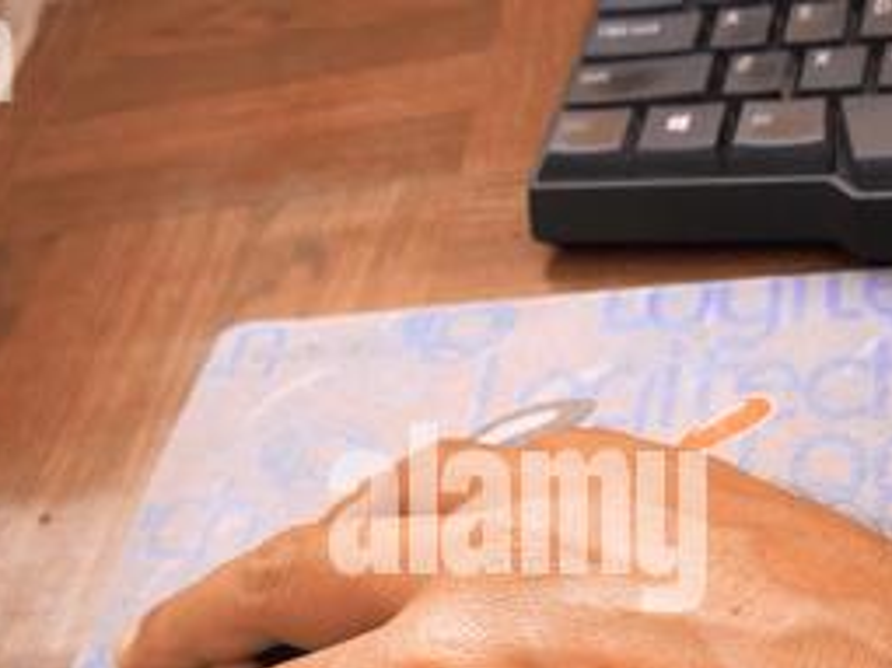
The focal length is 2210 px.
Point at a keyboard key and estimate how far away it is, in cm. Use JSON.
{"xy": [641, 82], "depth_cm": 51.7}
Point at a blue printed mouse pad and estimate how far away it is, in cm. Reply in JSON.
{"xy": [641, 365], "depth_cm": 50.0}
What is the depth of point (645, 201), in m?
0.507
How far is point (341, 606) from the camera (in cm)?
42.9
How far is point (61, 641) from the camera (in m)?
0.489
